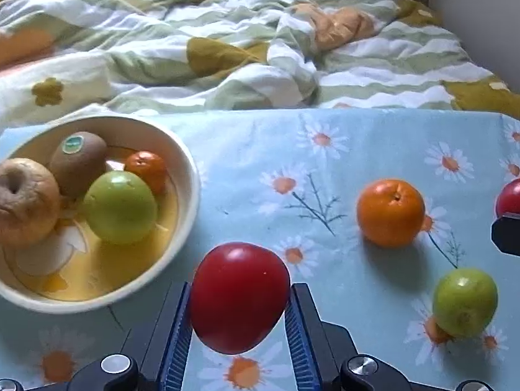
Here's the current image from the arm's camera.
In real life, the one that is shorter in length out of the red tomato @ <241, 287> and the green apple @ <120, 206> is the red tomato.
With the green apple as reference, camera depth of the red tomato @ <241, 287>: closer.
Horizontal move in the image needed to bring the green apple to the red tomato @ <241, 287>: right.
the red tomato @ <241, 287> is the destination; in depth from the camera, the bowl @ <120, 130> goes closer
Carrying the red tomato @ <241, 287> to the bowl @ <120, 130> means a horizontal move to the left in the frame.
